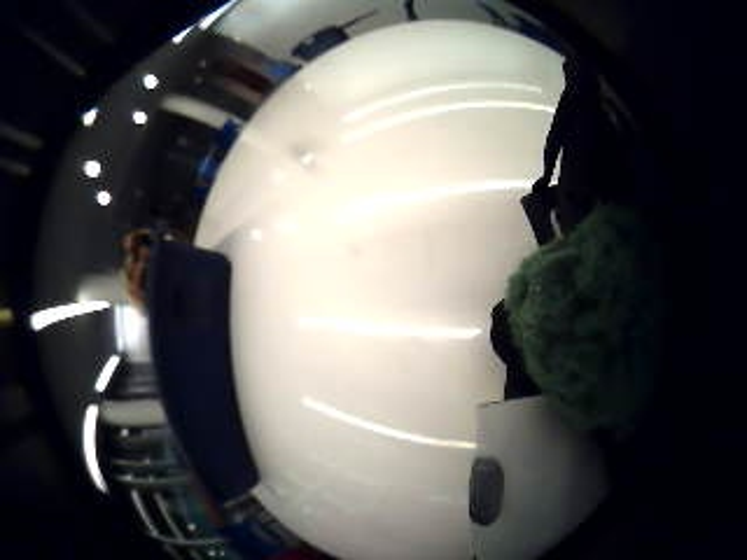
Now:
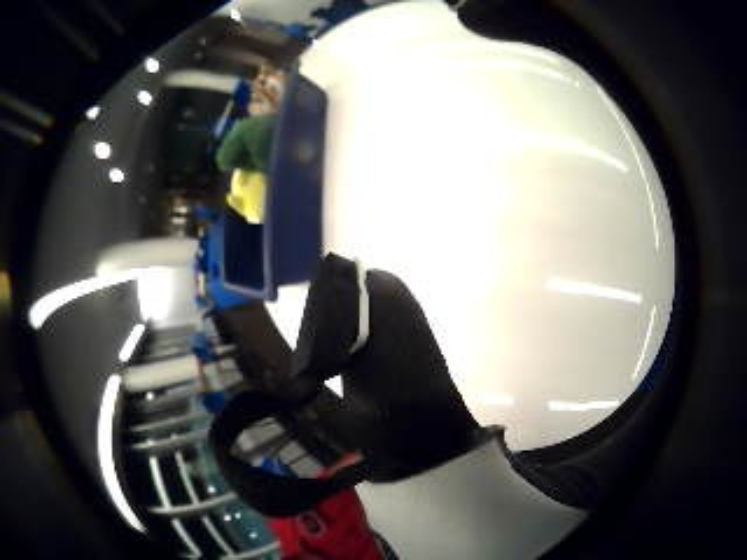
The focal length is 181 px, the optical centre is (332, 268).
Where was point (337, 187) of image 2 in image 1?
[256, 403]
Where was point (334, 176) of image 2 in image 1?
[253, 389]
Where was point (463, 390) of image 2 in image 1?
out of view
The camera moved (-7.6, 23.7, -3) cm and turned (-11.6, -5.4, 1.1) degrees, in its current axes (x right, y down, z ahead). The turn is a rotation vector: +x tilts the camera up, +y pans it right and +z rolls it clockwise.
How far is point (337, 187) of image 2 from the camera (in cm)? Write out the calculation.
Match in image 1: (256, 403)
Lens distortion: too large to triangulate
Estimated depth ≈ 23.8 cm
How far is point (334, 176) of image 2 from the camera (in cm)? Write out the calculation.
Match in image 1: (253, 389)
Lens distortion: too large to triangulate
Estimated depth ≈ 24.0 cm
